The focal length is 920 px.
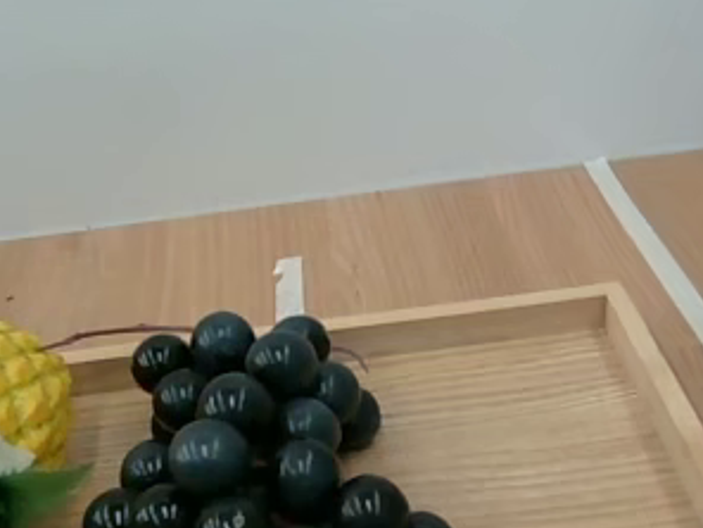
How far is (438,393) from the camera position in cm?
32.4

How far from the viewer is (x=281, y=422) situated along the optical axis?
0.26 m

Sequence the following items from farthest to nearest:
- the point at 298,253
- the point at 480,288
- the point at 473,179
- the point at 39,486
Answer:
the point at 473,179 → the point at 298,253 → the point at 480,288 → the point at 39,486

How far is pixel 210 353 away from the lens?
29.2 cm

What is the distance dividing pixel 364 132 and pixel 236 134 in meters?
0.06

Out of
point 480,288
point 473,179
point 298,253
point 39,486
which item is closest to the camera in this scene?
point 39,486

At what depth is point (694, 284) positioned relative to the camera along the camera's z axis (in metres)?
0.38

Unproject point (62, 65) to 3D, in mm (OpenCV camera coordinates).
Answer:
(-133, -91, 447)

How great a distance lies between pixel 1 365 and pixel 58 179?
21.1 centimetres

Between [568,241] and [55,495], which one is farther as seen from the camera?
[568,241]

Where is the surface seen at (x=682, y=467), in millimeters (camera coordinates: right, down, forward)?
(101, 62, 269)

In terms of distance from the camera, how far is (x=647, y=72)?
0.47 metres

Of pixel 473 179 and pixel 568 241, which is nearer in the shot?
pixel 568 241

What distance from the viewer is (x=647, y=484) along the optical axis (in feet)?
0.90

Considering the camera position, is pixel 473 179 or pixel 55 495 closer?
pixel 55 495

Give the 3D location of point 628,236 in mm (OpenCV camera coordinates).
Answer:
(128, -13, 420)

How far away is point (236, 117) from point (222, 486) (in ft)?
0.87

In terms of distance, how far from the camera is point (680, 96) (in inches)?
18.61

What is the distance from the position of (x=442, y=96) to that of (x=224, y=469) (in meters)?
0.28

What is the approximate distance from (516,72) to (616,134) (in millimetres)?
66

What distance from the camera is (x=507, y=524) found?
0.878 feet

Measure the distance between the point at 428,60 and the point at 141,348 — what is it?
8.77 inches

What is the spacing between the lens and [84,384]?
0.35 metres
